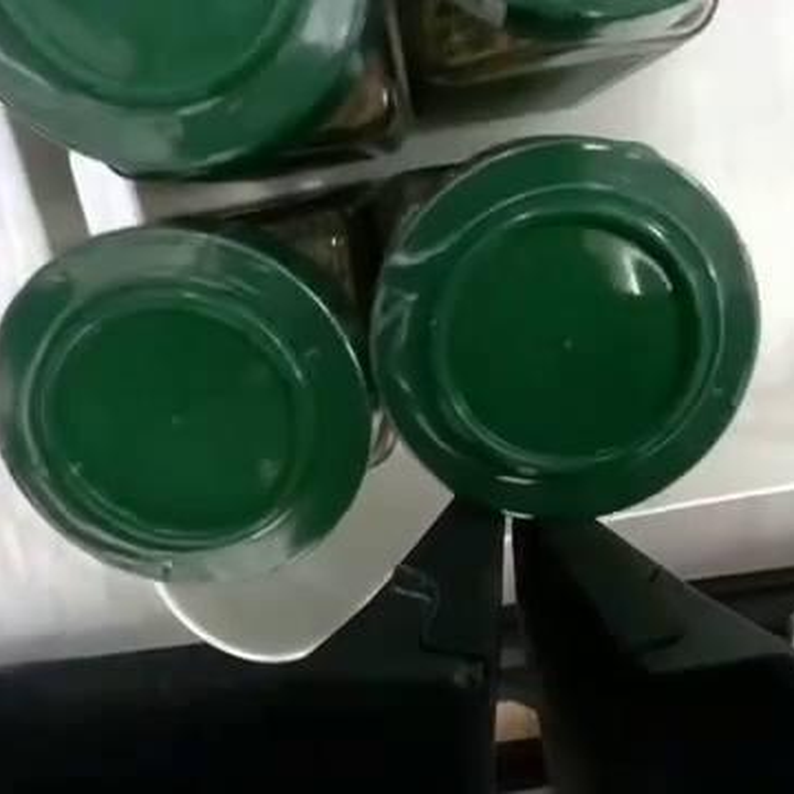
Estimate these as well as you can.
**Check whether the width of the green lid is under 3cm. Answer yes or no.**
no

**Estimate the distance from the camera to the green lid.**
8.5cm

